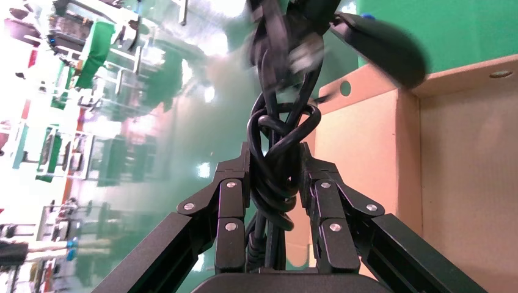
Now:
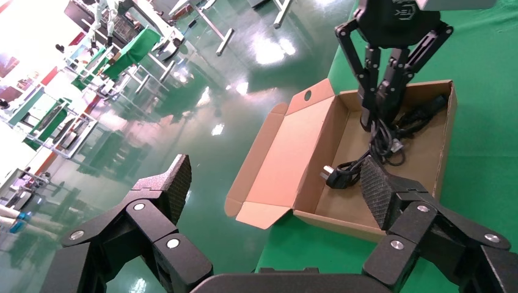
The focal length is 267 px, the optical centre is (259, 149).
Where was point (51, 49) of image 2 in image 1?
[11, 79]
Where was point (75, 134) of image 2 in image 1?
[79, 154]
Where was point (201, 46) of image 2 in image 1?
[160, 18]
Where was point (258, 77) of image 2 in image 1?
[236, 32]
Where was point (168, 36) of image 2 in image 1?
[122, 22]
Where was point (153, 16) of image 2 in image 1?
[96, 5]
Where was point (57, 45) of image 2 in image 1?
[16, 73]
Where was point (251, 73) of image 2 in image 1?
[227, 30]
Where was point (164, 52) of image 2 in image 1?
[125, 40]
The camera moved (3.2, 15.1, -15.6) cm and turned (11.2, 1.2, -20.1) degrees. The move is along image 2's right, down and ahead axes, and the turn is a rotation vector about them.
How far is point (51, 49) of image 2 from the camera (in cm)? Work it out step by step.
Same point in image 1: (11, 79)
Lens distortion: small
With the camera's turn undone = (11, 79) rotated by (-11.2, -1.2, 20.1) degrees = (45, 53)
Disparity in x = 45 - 51 = -6 px, too small to triangulate
Depth: about 535.9 cm
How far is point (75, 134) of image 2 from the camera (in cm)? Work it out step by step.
Same point in image 1: (79, 154)
Lens distortion: small
With the camera's turn undone = (79, 154) rotated by (-11.2, -1.2, 20.1) degrees = (71, 142)
Disparity in y = 142 - 134 = 8 px, too small to triangulate
Depth: about 586.9 cm
